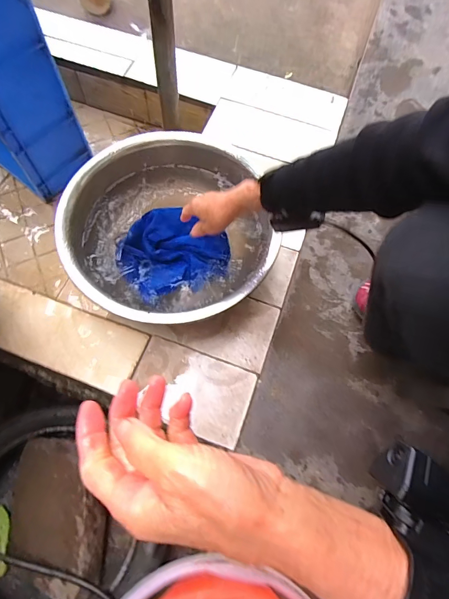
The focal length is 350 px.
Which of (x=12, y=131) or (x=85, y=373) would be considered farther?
(x=12, y=131)

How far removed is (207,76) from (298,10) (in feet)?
2.130

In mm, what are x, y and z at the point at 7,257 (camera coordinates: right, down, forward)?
(-490, -94, 795)

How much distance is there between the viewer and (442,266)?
9.99 inches

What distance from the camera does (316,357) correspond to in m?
0.634

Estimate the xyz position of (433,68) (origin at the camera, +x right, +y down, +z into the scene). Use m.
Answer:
(0.539, -0.594, 0.898)

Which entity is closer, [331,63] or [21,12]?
[21,12]

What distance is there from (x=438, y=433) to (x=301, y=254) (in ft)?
1.283

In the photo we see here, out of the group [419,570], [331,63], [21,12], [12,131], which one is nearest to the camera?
[419,570]

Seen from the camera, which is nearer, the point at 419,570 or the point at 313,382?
the point at 419,570

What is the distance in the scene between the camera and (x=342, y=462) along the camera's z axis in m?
0.568

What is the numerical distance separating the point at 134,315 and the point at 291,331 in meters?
0.288

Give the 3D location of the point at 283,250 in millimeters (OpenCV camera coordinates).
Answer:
(118, -98, 703)

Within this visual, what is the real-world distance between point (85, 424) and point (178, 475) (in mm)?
82

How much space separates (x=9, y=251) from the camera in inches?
31.53

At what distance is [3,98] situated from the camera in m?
0.626

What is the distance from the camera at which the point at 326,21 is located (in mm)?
1178

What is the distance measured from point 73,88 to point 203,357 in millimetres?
780

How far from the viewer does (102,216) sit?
0.636 m

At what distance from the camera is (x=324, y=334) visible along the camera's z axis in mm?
647

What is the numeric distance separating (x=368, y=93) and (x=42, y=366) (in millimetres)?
939

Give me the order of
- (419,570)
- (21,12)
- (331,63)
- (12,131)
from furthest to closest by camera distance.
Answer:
(331,63) > (12,131) > (21,12) > (419,570)

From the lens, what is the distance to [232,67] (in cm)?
83.5
